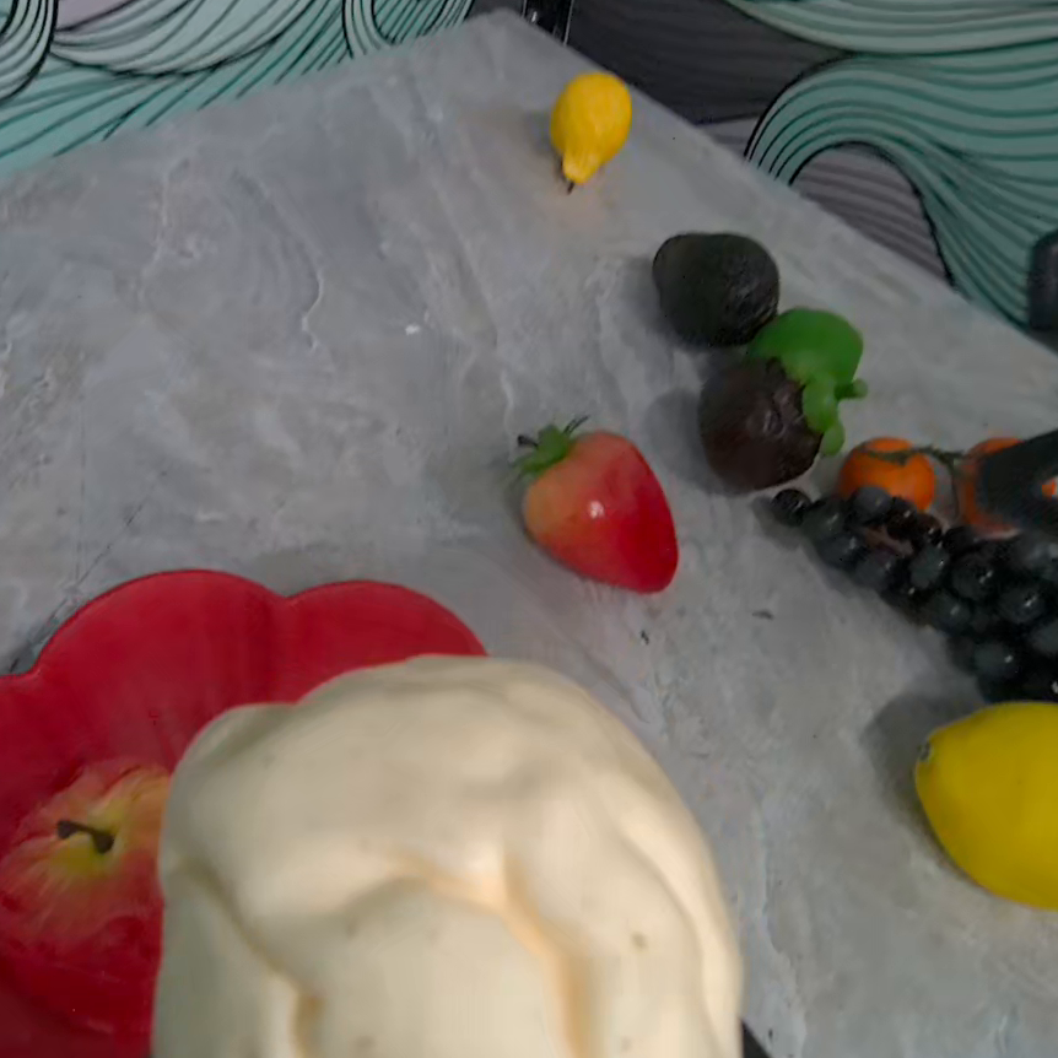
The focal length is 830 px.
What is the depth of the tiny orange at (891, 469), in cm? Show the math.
Physical size ~ 4.2 cm
Edges: (845, 462), (935, 477)
Size in the image = sqrt((935 - 845)**2 + (477 - 462)**2) = 91 px
Depth = focal length * physical size / size in the image = 830 * 4.2 / 91 = 38.3 cm
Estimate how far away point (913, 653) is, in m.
0.379
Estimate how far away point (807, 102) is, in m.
0.627
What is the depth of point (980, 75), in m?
0.537
